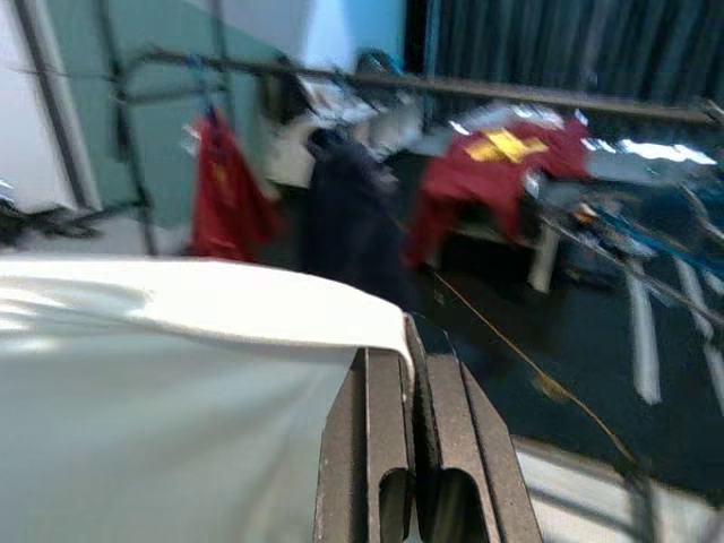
- is point (335, 350) behind point (615, 471) depth-wise
True or false?
- false
- From the camera, how far is point (324, 500)? Use cm. Tell me briefly.
- Approximately 6.4 cm.
- Along the viewing direction, how far away is point (429, 479)? Use cm. Tell me briefly.
- The camera is 7.2 cm from point (429, 479).
- I need the actual distance from point (387, 397) to point (324, 500), not the on-screen one. Use cm. Tell me briefly.
- They're about 2.0 cm apart.
- Estimate the camera's range to point (477, 445). Use cm. Tell me briefly.
- Estimated at 7.3 cm.
- What's the range from the camera to point (387, 397)? Use cm. Tell me briefly.
- Roughly 7.8 cm from the viewpoint.
- Say how far point (429, 479) is from point (355, 397). Use cm. Tell me briefly.
- It's about 1.8 cm.
